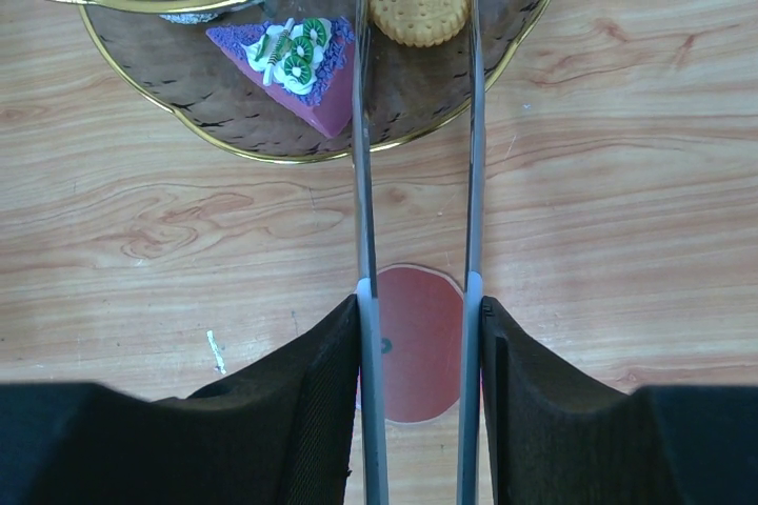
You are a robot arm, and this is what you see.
Query: Does moving the purple cake at (293, 57) rightward, as the camera sees it, eat into the gap between it and the orange cookie at (419, 23)?
Result: yes
Query: Would sliding the orange cookie at (419, 23) a little rightward in the image bring it nearer to the purple cake at (293, 57)?
Result: no
